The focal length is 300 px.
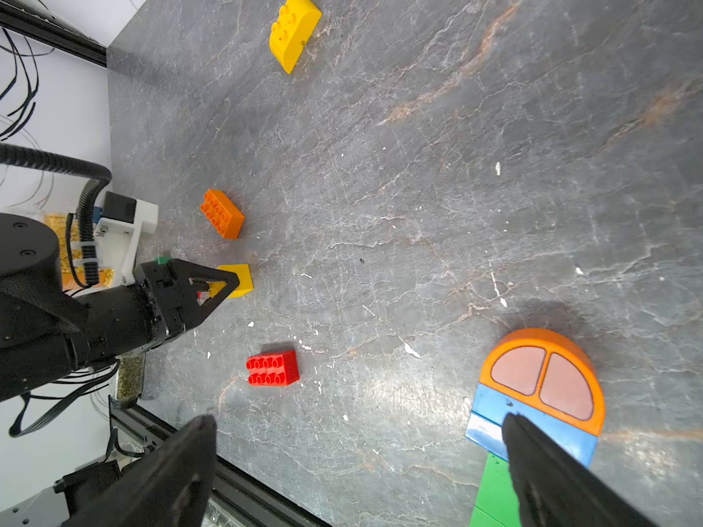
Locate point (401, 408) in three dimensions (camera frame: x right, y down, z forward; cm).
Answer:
(4.5, 11.9, 25.9)

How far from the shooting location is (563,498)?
0.220 ft

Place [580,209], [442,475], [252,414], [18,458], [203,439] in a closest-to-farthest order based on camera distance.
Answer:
[203,439] → [580,209] → [442,475] → [252,414] → [18,458]

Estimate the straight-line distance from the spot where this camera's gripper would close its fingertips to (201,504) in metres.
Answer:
0.05

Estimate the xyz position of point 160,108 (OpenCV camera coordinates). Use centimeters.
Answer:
(-32.3, -24.6, 51.0)

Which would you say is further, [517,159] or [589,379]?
[517,159]

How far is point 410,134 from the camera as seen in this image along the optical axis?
0.808ft

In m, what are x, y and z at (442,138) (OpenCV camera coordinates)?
(0.072, -0.092, 0.230)

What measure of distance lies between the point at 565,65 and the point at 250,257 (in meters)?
0.35

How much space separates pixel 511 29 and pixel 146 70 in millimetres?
606

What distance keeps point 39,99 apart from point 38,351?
2.225 ft

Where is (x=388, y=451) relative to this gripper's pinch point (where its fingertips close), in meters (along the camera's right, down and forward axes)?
(0.030, 0.110, 0.173)

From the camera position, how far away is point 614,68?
169 millimetres

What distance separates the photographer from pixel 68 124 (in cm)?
64.8

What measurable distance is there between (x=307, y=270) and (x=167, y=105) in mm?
400

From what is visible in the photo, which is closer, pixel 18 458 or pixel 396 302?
pixel 396 302

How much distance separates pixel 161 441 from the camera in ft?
1.72

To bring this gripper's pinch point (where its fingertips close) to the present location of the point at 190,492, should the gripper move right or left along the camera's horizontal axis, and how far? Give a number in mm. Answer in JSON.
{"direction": "left", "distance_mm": 49}

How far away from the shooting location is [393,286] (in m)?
0.26

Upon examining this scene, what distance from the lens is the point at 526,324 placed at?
0.20 m

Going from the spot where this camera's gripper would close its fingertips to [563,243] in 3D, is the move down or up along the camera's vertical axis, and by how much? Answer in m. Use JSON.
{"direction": "up", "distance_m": 0.063}

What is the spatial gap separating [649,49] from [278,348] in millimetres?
379

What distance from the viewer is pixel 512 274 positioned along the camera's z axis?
0.670 feet

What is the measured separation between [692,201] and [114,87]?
886 millimetres

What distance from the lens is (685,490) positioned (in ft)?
0.52

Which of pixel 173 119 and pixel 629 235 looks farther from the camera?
pixel 173 119

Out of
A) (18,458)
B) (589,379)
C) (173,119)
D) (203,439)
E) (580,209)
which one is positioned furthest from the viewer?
(18,458)
